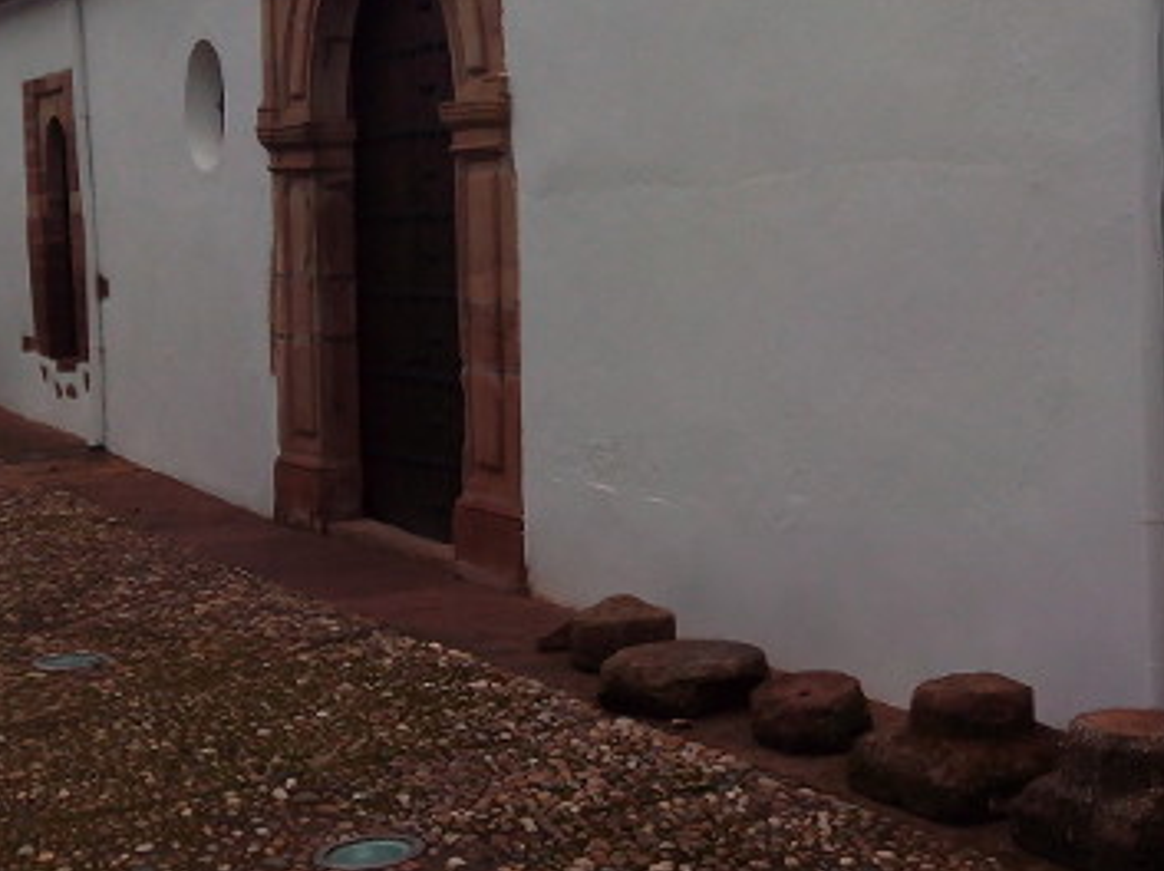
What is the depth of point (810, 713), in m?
5.20
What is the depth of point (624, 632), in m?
6.23
